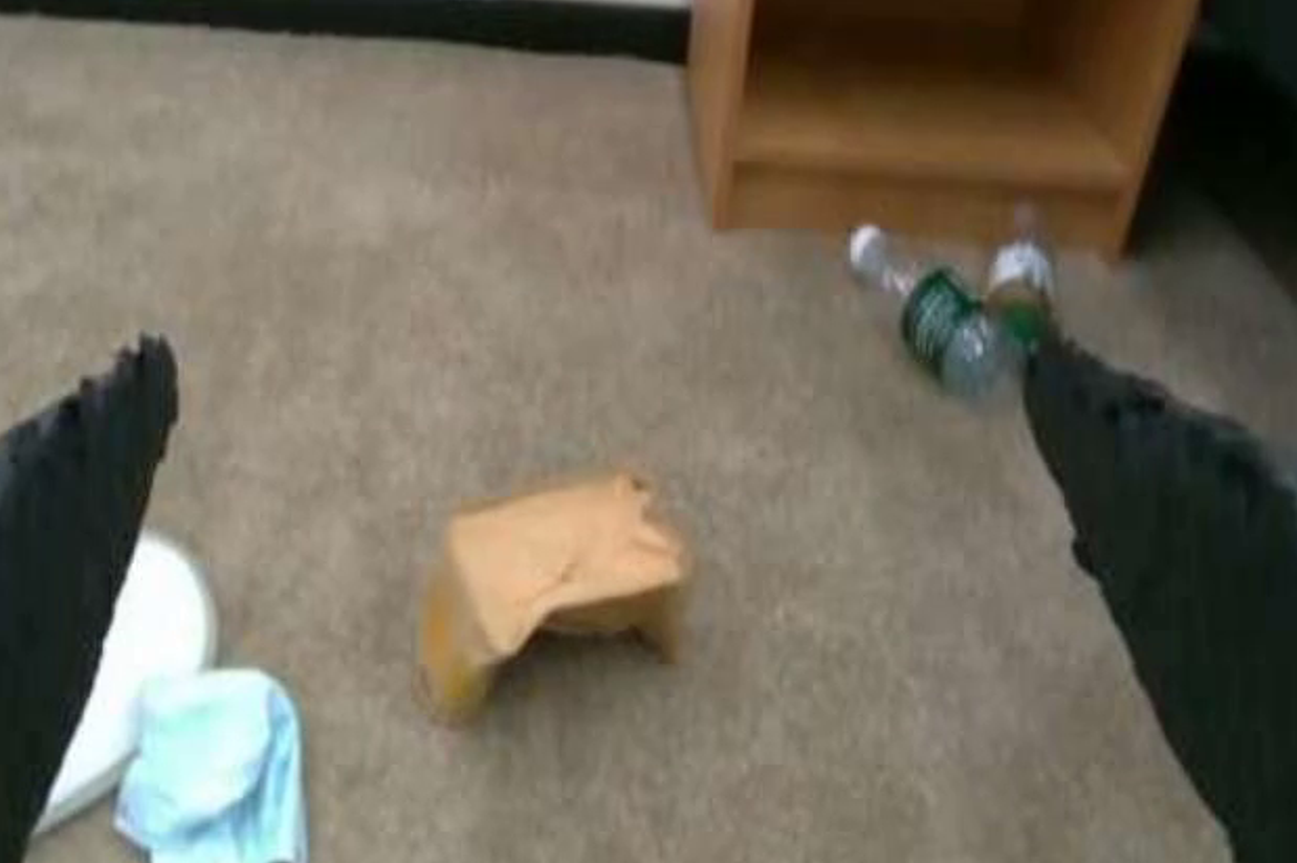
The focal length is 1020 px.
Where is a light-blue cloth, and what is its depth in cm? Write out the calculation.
Position in the image: (214, 815)
Endpoints: (119, 805), (303, 793)
Apparent span = sqrt((303 - 119)**2 + (805 - 793)**2) = 184 px
Actual span ~ 10.0 cm
Depth = focal length * actual span / apparent span = 1020 * 10.0 / 184 = 55.4 cm
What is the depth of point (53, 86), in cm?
115.9
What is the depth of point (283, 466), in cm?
76.3
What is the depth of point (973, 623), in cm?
67.8
